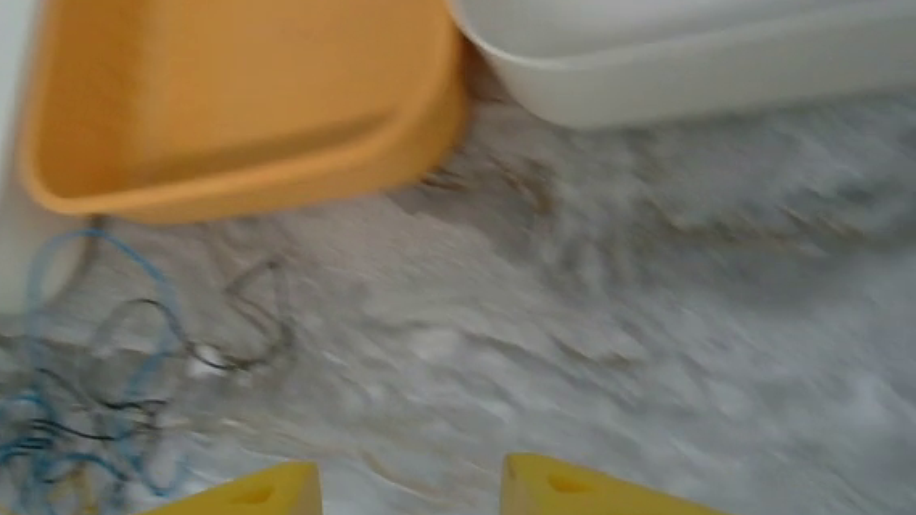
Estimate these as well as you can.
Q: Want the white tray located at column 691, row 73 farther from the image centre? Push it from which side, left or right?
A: left
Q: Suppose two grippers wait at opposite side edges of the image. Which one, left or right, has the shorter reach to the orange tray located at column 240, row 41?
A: left
